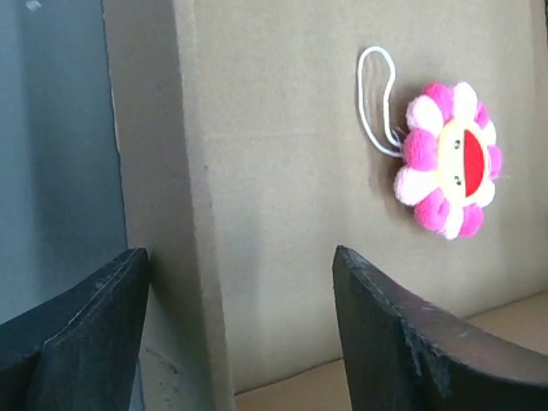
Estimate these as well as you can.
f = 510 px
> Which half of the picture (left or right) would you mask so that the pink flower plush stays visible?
Left
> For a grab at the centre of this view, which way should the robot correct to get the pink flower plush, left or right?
Right
